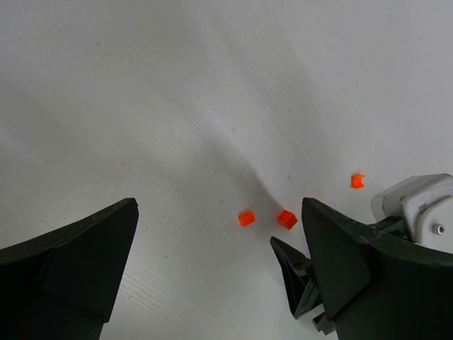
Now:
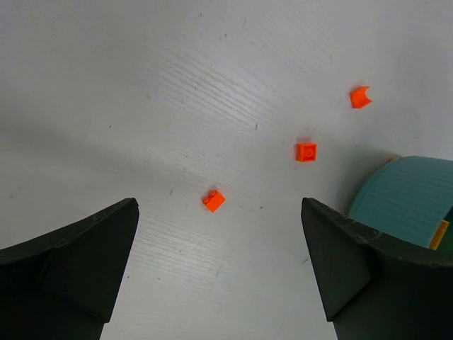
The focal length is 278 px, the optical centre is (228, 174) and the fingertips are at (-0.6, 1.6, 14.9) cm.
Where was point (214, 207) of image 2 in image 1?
[245, 224]
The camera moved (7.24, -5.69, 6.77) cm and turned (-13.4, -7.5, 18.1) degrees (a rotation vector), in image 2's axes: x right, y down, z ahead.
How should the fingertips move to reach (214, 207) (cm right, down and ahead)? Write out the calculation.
Match in image 1: (245, 224)
Lens distortion: small
With the camera's turn undone = (245, 224) rotated by (13.4, 7.5, -18.1) degrees = (286, 146)
Disparity in x = 286 - 214 = 72 px
Pixels from centre = 286 - 228 = 58 px
Depth = (focal length * move right - pixels from centre * move ahead) / disparity = (278 * 7.24 - 58 * 6.77) / 72 = (2012.72 - 392.66) / 72 = 1620.06 / 72 = 22.5 cm
Right of the camera = (x - centre x) * depth / focal length = (214 - 228) * 22.5 / 278 = -1.1 cm
Down from the camera = (y - centre y) * depth / focal length = (207 - 174) * 22.5 / 278 = 2.7 cm
Offset = (right, down, depth) - fingertips = (-1.1, 2.7, 22.5) - (-0.6, 1.6, 14.9) = (-0.5, 1.1, 7.6) cm
Between the fingers? no
